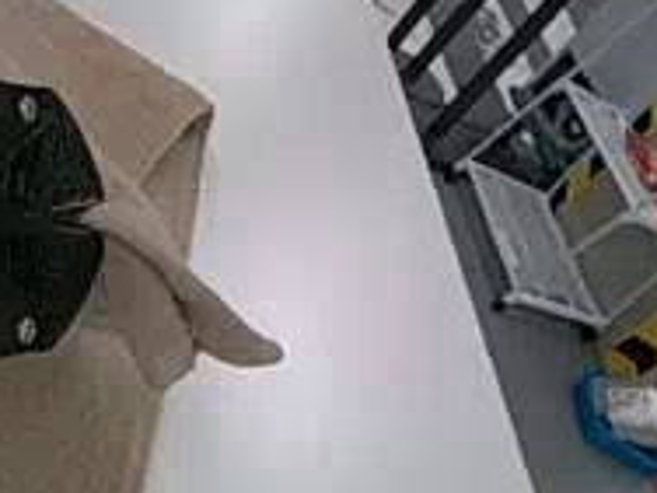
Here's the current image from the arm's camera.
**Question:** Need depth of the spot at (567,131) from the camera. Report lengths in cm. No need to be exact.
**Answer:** Its depth is about 275 centimeters.

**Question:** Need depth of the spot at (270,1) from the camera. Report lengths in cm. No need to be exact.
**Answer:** Its depth is about 68 centimeters.

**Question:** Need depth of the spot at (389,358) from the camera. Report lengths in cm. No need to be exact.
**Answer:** Its depth is about 48 centimeters.

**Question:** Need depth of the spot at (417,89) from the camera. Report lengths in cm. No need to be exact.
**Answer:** Its depth is about 277 centimeters.

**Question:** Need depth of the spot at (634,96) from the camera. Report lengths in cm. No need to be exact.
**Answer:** Its depth is about 251 centimeters.

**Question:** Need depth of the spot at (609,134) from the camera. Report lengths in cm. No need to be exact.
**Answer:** Its depth is about 218 centimeters.

